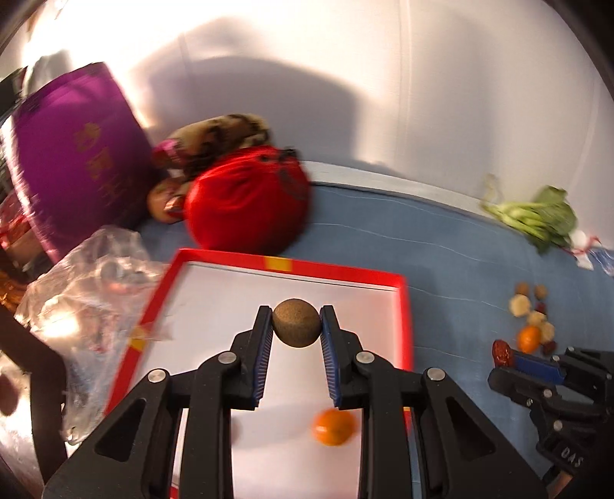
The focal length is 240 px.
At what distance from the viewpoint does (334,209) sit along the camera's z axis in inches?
13.13

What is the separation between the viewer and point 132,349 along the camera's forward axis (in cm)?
18.9

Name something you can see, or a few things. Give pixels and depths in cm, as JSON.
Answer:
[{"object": "round brown fruit", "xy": [296, 323], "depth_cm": 10.7}, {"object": "red tray", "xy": [403, 307], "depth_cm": 21.2}, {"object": "red pouch", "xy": [246, 204], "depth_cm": 25.7}]

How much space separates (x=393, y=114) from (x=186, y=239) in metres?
0.37

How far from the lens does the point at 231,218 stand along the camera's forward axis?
259mm

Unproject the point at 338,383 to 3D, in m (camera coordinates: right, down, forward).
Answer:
(0.015, 0.045, 0.071)

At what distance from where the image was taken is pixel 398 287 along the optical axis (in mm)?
229

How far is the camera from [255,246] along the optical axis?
271 mm

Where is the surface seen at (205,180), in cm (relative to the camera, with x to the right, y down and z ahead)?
(-11.5, -9.3, 28.0)

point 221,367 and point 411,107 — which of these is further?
point 411,107

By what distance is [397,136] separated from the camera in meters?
0.32

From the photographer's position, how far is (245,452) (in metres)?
0.15

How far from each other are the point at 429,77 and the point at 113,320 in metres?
0.54

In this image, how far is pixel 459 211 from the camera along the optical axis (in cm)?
30.6

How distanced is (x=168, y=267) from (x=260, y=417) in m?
0.19

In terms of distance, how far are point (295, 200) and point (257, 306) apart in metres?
0.13

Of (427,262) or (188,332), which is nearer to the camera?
(188,332)
